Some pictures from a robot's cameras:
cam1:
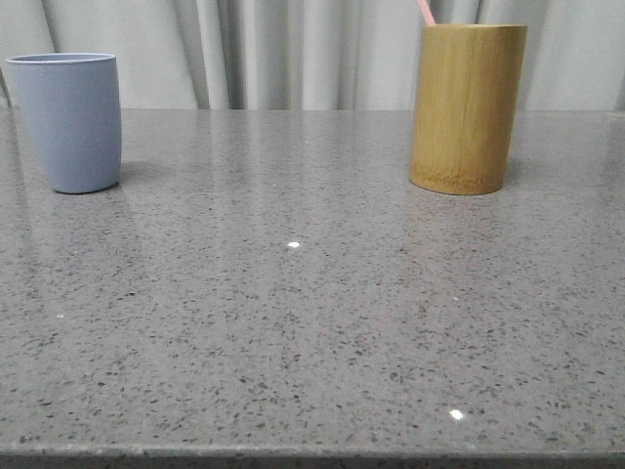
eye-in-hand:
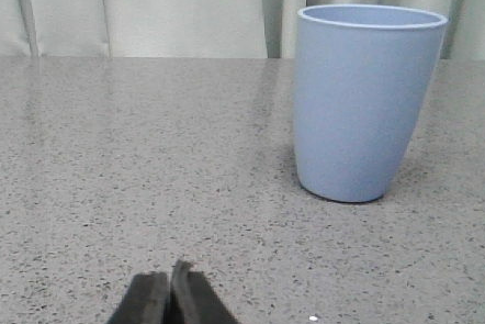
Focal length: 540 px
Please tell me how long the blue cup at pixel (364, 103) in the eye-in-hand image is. 11.9 centimeters
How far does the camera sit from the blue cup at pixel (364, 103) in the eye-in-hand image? 28.7 centimeters
